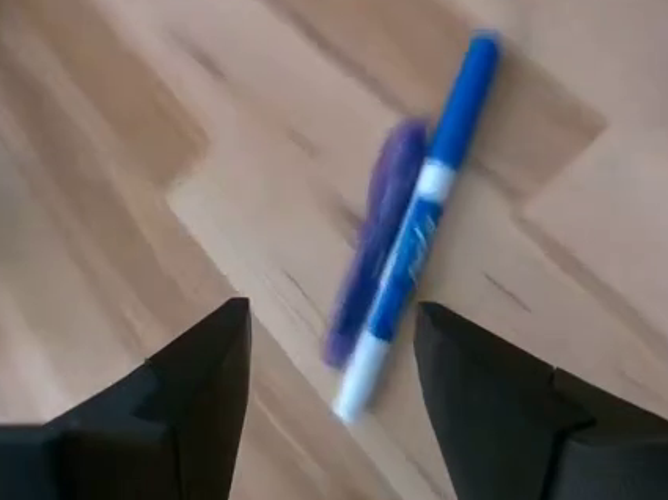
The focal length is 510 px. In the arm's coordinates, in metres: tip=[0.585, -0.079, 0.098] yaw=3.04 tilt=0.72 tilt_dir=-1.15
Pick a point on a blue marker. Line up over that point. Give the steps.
Blue marker: at (418, 227)
Where the gripper would land: (413, 346)
Gap right in the image ≈ 0.007 m
Gap up in the image ≈ 0.039 m
Image right, in the arm's axes = (cos(yaw), sin(yaw)) = (cos(3.04), sin(3.04)) = (-0.995, 0.101)
Image up, in the arm's axes = (-sin(yaw), cos(yaw)) = (-0.101, -0.995)
Move = gap right * image right + gap up * image up = 0.007 * (-0.995, 0.101) + 0.039 * (-0.101, -0.995) = (-0.011, -0.038) m
New position = tip + move = (0.585, -0.079) + (-0.011, -0.038) = (0.574, -0.117) m
Distance to move = sqrt((-0.011)^2 + (-0.038)^2) = 0.040 m
Lined up before moving (within 0.02 m)? 0.040 >= 0.02, so no
